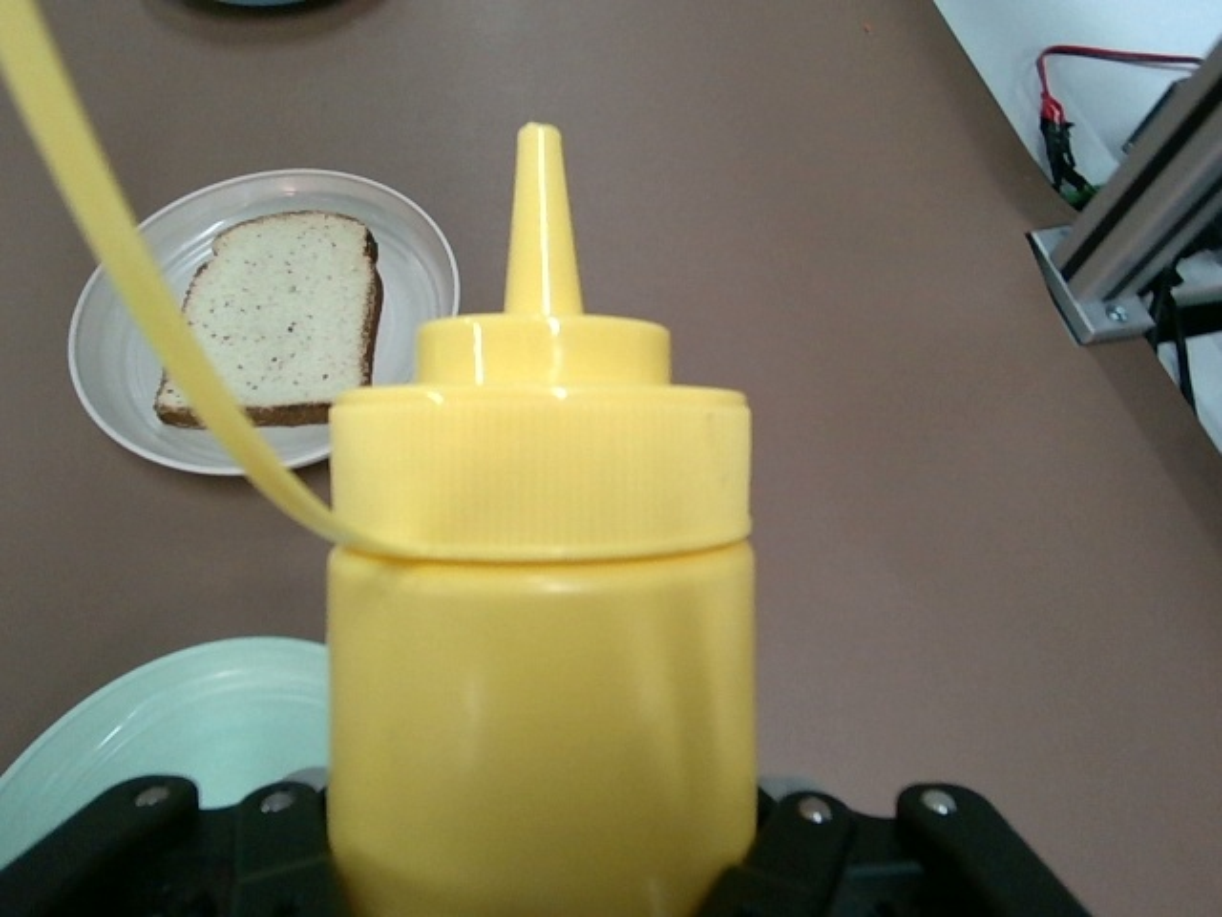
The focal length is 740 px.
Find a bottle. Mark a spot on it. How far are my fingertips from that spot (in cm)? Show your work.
Where the fingertips would meet: at (567, 731), depth ~ 16.4 cm
Bottle: at (545, 660), depth ~ 8.0 cm
Ahead = object depth - fingertip depth = 8.0 - 16.4 = -8.4 cm
Right of the fingertips ~ 0.3 cm
Down from the fingertips ~ -3.8 cm
Total distance = sqrt(ahead**2 + right**2 + down**2) = sqrt((-8.4)**2 + 0.3**2 + (-3.8)**2) = 9.2 cm
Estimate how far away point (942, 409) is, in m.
0.40
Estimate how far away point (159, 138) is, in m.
0.47
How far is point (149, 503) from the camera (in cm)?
35.7
